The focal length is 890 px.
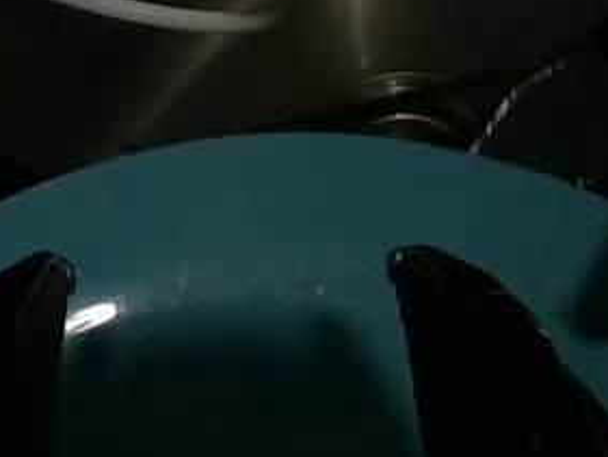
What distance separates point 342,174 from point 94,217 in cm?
5.1

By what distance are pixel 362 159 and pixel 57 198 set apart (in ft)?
0.206

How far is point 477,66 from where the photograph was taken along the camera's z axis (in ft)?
1.776

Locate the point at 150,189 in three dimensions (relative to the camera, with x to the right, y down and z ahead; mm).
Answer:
(-32, -8, 181)

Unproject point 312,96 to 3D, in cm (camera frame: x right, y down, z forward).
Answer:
(0.5, -7.9, 52.7)

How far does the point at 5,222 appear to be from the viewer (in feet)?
0.575

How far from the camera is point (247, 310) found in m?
0.169

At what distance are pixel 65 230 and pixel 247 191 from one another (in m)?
0.038

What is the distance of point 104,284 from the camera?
173 millimetres

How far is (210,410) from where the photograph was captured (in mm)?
167

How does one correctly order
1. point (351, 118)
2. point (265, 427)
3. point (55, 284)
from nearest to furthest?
point (55, 284) < point (265, 427) < point (351, 118)

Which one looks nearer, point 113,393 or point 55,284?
point 55,284

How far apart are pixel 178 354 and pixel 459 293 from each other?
0.082m

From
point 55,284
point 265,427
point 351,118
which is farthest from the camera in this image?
point 351,118

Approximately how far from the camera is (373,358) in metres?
0.157

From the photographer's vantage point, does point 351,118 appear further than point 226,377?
Yes

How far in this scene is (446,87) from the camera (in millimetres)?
520

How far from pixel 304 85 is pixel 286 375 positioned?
0.385 m

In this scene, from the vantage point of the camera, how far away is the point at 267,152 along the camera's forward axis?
0.183 metres

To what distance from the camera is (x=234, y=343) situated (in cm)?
16.6

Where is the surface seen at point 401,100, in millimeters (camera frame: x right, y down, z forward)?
(55, -74, 515)

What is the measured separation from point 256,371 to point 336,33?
0.421m
